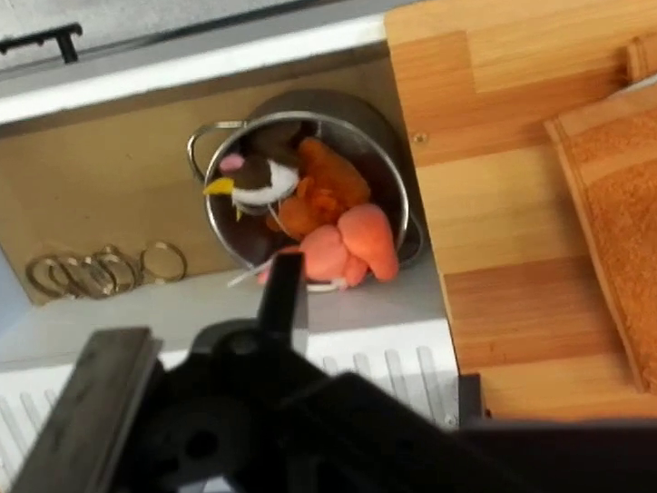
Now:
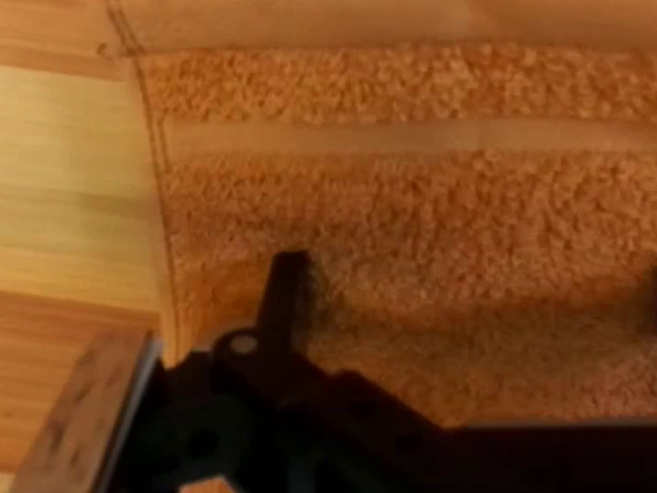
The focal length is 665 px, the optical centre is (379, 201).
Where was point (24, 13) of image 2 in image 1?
[491, 126]
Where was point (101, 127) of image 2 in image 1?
[538, 168]
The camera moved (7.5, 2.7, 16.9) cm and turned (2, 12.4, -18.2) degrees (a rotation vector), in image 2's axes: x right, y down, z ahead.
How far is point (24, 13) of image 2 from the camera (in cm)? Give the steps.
In image 1: (491, 126)
Lens distortion: small
Corrected for the turn = (491, 126) rotated by (-2, -12.4, 18.2) degrees = (362, 166)
Shift in x = 362 - 24 = 338 px
Pixels from centre = 362 - 379 = -17 px
Depth = (focal length · move right - pixels from centre · move ahead) / shift = (665 · 7.5 - (-17) · 16.9) / 338 = (4987.5 - (-287.3)) / 338 = 5274.8 / 338 = 15.6 cm
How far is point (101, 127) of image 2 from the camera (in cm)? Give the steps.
In image 1: (538, 168)
Lens distortion: small
Corrected for the turn = (538, 168) rotated by (-2, -12.4, 18.2) degrees = (392, 219)
Shift in x = 392 - 101 = 291 px
Pixels from centre = 392 - 379 = 13 px
Depth = (focal length · move right - pixels from centre · move ahead) / shift = (665 · 7.5 - 13 · 16.9) / 291 = (4987.5 - 219.7) / 291 = 4767.8 / 291 = 16.4 cm
